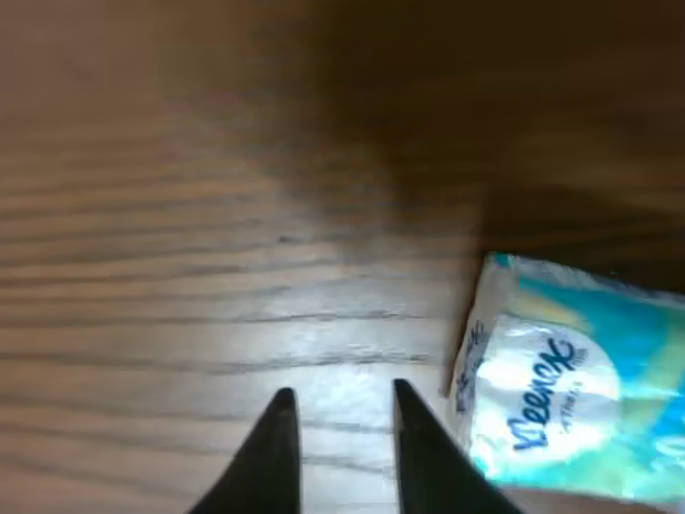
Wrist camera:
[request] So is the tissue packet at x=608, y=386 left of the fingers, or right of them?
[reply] right
